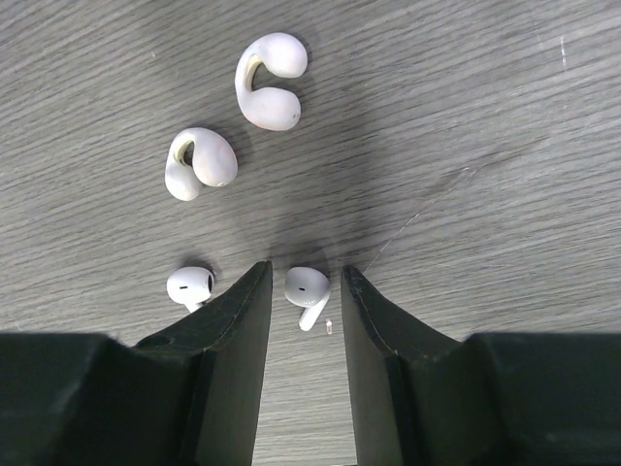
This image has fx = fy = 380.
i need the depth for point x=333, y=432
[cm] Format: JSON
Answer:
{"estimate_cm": 19.4}
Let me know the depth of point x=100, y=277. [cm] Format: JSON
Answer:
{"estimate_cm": 17.0}
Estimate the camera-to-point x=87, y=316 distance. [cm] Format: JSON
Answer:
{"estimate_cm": 18.2}
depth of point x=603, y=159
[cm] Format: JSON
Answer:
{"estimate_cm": 11.7}
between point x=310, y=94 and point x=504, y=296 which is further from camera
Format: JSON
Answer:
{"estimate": "point x=504, y=296"}
